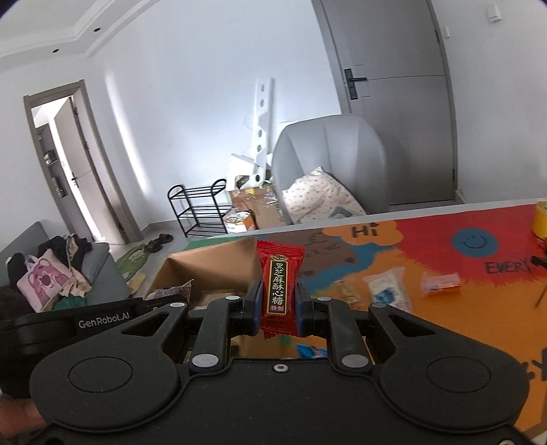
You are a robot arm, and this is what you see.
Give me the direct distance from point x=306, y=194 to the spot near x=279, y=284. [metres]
approximately 0.838 metres
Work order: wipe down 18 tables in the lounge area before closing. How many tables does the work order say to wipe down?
The work order says to wipe down 18 tables.
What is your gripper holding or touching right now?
A red packet with printing on it appears to be held between my gripper's fingers.
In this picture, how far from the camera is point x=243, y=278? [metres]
approximately 0.387 metres
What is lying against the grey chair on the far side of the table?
A light-coloured patterned cushion is on the grey chair.
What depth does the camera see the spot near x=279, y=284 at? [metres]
approximately 0.133 metres
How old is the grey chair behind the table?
I can't tell its age from the photo.
